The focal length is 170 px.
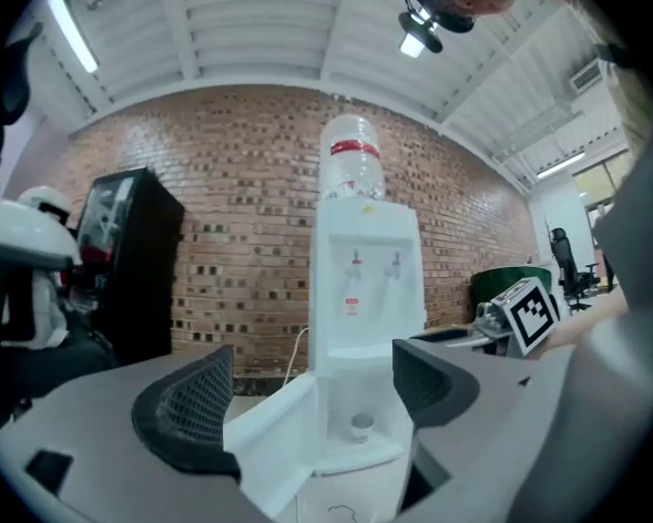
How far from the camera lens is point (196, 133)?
2.797 feet

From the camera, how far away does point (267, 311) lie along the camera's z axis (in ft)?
2.740

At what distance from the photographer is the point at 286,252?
2.985ft

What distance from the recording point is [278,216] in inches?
36.54

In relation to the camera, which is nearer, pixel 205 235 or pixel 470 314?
pixel 205 235

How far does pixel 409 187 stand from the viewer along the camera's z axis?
1232 millimetres

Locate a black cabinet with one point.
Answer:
(132,268)

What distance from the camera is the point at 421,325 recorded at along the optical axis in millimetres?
408

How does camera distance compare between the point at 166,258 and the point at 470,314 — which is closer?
the point at 166,258

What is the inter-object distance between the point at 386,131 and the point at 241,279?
1.739 metres

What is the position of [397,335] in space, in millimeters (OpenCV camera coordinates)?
(197, 203, 422)

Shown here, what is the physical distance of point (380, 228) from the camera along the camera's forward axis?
430 millimetres

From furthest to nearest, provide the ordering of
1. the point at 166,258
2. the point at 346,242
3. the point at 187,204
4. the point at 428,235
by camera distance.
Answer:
the point at 428,235
the point at 187,204
the point at 166,258
the point at 346,242

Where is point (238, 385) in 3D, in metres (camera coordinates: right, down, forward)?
(-0.465, 0.671, 0.711)

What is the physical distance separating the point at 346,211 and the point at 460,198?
1.759m

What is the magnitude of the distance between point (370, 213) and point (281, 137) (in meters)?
1.049

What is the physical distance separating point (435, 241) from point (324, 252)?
3.970 feet

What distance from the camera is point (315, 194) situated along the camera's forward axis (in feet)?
3.307

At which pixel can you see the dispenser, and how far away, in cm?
(367,278), 42.2 cm
